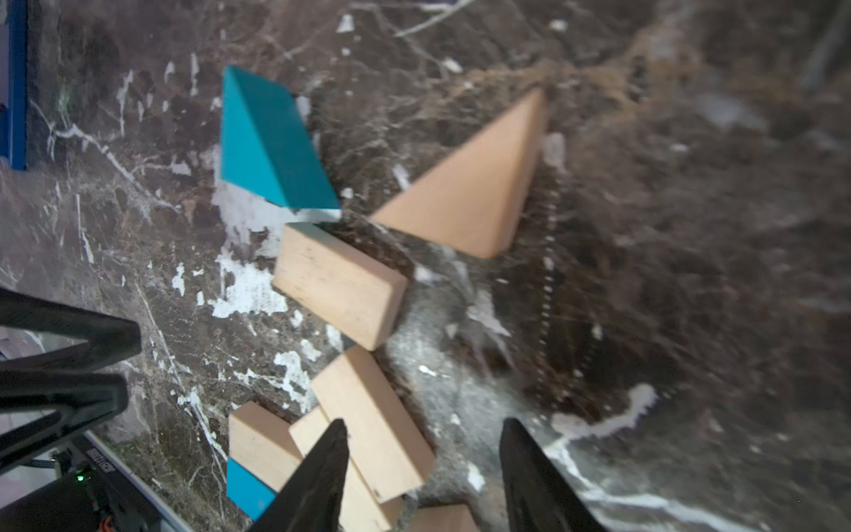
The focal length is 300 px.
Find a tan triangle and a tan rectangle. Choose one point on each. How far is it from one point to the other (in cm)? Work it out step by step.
Tan triangle: at (459, 207), depth: about 8.1 cm
Tan rectangle: at (332, 278), depth: about 12.3 cm
Gap across the image: about 5.1 cm
Depth gap = 12.3 - 8.1 = 4.2 cm
Total distance = sqrt(gap across the image^2 + depth gap^2) = sqrt(5.1^2 + 4.2^2) = 6.6 cm
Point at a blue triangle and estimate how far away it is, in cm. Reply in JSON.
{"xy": [270, 161], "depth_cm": 11.0}
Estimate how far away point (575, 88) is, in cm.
9.1
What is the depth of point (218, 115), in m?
0.161
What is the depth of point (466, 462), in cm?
12.6
